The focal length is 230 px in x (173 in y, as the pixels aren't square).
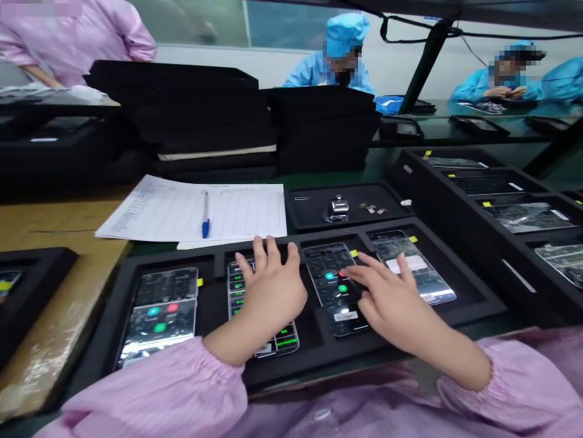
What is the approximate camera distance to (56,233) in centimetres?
42.4

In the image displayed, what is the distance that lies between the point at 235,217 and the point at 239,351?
297 mm

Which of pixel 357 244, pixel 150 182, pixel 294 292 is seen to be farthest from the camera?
pixel 150 182

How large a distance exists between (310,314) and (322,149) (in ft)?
1.623

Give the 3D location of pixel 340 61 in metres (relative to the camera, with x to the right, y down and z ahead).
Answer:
(0.236, -0.997, 1.035)

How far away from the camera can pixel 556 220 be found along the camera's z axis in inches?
13.89

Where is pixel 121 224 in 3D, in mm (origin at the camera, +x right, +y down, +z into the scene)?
(-284, 10, 421)

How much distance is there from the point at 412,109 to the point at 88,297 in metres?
1.296

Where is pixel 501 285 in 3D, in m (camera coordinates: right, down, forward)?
(0.312, 0.130, 0.315)

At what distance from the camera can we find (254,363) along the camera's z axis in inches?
10.32

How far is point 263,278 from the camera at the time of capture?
0.288 meters

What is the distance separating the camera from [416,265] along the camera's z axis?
1.151ft

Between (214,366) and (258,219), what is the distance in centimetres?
30.0

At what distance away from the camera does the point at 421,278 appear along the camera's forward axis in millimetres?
336

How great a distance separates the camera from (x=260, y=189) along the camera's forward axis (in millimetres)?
540

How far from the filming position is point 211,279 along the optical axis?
13.58 inches

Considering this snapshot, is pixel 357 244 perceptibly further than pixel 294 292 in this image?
Yes

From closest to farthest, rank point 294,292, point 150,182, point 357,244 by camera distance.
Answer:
point 294,292 → point 357,244 → point 150,182

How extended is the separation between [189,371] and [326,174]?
572 millimetres

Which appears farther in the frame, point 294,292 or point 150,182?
point 150,182

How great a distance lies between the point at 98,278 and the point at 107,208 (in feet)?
0.688

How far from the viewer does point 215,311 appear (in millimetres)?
313
